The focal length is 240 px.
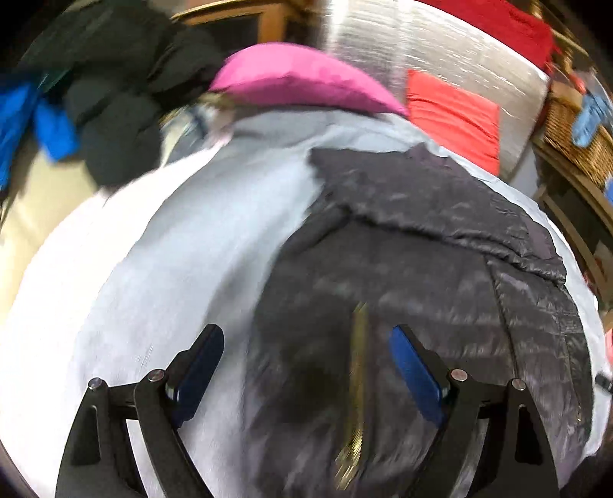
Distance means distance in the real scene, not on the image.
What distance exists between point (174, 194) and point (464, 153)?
0.821m

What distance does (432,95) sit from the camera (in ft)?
1.963

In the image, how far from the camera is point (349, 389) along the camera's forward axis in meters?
0.134

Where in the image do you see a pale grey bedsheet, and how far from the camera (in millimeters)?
[172,249], 232 millimeters

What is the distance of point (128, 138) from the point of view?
0.237 meters

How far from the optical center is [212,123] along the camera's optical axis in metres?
0.415

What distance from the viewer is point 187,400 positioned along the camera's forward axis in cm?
6.4

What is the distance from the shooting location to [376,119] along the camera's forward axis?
45.7 centimetres

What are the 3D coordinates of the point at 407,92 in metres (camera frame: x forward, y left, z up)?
(0.669, -0.380, 0.654)

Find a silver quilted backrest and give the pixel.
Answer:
(459, 49)

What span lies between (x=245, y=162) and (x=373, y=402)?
0.389 meters

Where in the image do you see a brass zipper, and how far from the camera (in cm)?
[358, 363], 14.6 cm

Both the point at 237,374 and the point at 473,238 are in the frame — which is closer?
the point at 237,374

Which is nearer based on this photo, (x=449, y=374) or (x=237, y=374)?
(x=449, y=374)

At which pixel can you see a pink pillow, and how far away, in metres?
(302, 80), 0.329 metres

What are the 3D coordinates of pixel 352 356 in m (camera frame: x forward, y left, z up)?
(0.149, -0.030, -0.063)

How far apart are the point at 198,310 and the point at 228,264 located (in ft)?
0.189

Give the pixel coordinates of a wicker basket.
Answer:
(560, 120)

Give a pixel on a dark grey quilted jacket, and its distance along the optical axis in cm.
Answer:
[422, 245], 23.2 cm

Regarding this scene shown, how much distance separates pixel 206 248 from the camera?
238 mm

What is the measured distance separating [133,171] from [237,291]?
292 mm

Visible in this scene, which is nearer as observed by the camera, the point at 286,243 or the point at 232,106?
the point at 286,243

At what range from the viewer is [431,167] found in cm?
32.3
